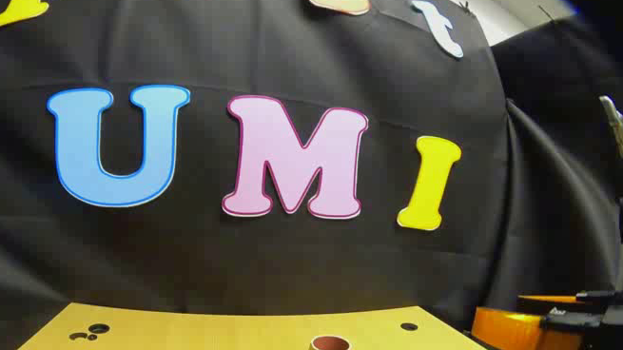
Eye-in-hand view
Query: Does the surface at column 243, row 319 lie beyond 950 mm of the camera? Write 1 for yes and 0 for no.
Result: 0
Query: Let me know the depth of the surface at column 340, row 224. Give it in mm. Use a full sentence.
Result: From where the picture was taken, the surface at column 340, row 224 is about 780 mm away.
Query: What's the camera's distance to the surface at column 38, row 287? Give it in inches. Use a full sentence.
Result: From where the picture was taken, the surface at column 38, row 287 is about 19.6 in away.
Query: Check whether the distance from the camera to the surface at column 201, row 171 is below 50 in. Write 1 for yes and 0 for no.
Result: 1
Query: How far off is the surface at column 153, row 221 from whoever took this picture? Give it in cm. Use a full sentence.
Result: The range from the camera to the surface at column 153, row 221 is 62.2 cm.
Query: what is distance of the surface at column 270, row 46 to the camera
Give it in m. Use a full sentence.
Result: Looking through the camera, the surface at column 270, row 46 is about 0.713 m away.
